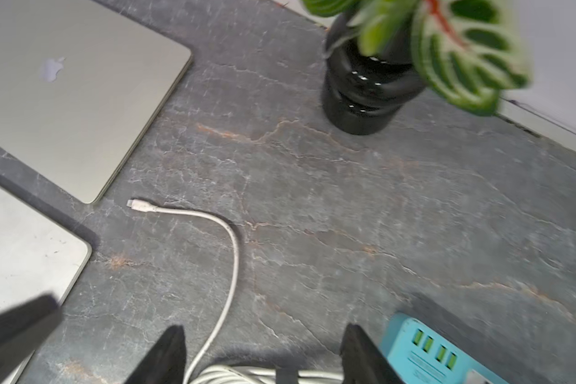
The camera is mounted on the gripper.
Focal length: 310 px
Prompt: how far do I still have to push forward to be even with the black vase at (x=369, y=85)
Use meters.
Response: 0.211m

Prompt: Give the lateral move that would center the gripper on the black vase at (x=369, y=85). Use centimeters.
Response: right 9.5cm

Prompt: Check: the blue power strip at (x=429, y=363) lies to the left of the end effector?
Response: no

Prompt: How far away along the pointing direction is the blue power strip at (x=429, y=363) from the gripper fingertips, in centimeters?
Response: 10.8cm

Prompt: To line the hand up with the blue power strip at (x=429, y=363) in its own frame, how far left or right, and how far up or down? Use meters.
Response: right 0.147m, down 0.168m

